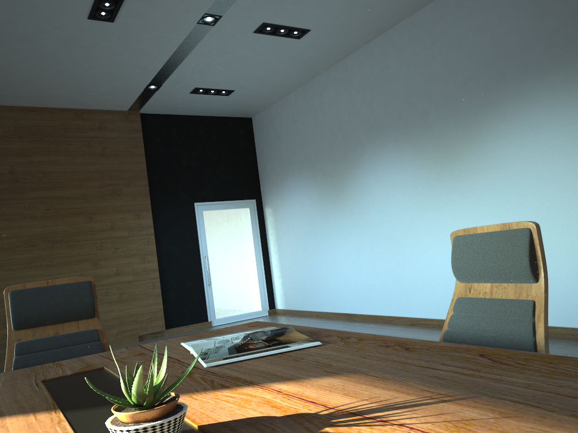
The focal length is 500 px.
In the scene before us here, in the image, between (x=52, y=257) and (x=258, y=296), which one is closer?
(x=52, y=257)

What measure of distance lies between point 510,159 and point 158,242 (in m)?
5.53

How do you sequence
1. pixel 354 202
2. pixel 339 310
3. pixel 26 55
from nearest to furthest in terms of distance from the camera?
1. pixel 26 55
2. pixel 354 202
3. pixel 339 310

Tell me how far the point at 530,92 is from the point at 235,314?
234 inches

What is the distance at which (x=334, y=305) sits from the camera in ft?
25.4

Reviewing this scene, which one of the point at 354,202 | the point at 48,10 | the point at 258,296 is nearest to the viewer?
the point at 48,10

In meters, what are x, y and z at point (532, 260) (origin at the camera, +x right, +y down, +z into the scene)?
(0.79, 0.07, 1.63)

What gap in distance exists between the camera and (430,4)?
5.65 meters

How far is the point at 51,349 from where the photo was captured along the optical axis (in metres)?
2.31

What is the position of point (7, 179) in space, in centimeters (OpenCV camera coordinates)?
(-401, -86, 712)

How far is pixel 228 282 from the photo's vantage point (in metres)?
8.90

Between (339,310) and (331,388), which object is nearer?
(331,388)

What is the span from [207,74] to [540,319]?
20.5ft

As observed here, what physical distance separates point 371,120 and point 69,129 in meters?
4.54

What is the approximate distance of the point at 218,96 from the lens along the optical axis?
7.96 metres

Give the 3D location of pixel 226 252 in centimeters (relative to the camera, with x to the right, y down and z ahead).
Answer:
(-112, 24, 893)

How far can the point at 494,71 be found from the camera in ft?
16.6

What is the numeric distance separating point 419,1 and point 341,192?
2.72 m

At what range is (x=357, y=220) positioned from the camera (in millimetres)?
7085

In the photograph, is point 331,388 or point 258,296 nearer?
point 331,388

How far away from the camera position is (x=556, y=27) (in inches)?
177

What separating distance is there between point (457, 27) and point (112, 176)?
5.39m

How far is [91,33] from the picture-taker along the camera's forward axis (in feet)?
17.6
